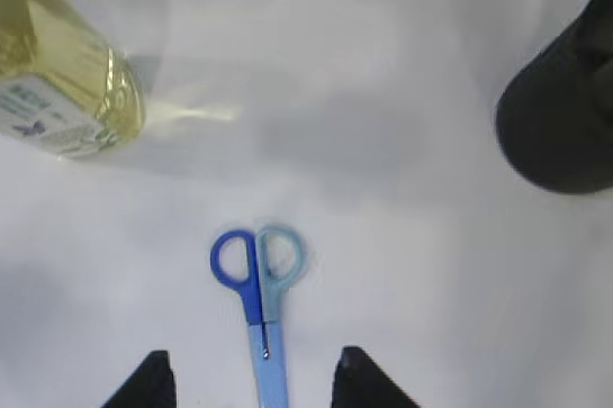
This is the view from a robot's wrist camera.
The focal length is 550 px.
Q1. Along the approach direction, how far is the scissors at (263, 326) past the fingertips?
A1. 16.3cm

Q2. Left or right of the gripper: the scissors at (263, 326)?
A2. Right

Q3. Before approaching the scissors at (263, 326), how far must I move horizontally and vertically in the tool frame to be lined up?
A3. Right: 1.0cm, down: 9.4cm

